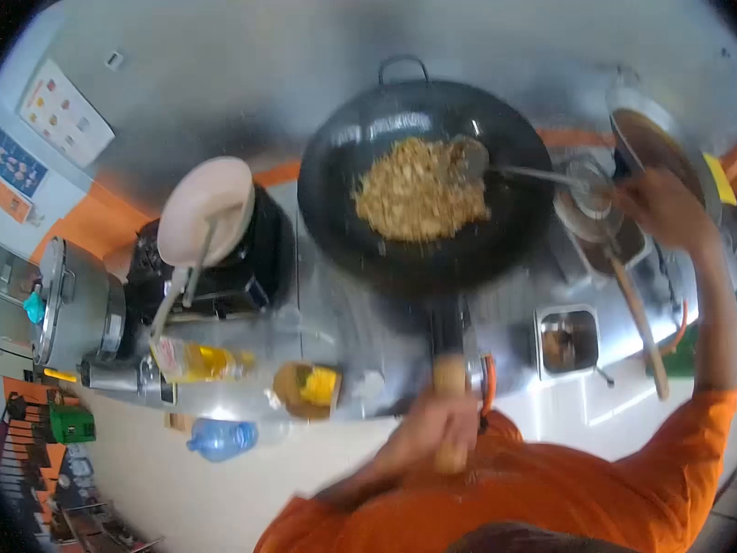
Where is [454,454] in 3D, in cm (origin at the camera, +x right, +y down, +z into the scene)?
(8.9, 19.0, 24.7)

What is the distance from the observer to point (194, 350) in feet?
1.799

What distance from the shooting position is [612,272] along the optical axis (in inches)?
17.51

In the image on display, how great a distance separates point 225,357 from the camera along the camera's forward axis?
0.627 m

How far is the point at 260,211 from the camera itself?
72.1 cm

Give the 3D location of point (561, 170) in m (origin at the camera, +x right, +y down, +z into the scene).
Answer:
(0.458, -0.256, 0.524)

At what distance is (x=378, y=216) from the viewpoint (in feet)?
1.562

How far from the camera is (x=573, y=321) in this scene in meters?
0.560

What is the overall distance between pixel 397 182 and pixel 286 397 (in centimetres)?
48.9

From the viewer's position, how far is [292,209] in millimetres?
753

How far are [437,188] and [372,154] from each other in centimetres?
13.4

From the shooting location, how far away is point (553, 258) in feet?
1.942

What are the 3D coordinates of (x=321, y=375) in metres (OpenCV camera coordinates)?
(-0.109, 0.229, 0.620)

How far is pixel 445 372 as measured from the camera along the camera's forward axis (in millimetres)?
292
